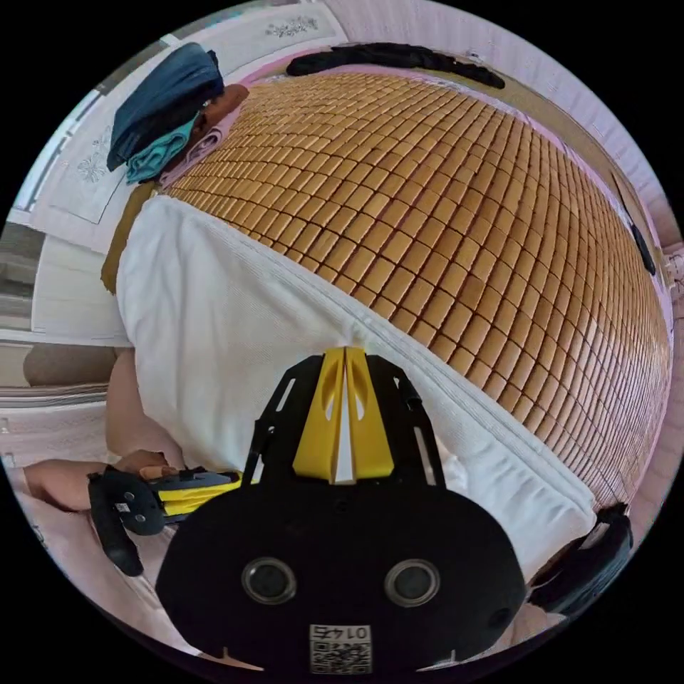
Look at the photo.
Looking through the camera, the point at (261, 182) is about 21.9 cm away.
Of the point at (221, 207) and the bamboo mat at (442, 213), the more remote from the camera is the point at (221, 207).
From the viewpoint of this photo, the pants at (213, 306) is 20.7 cm away.
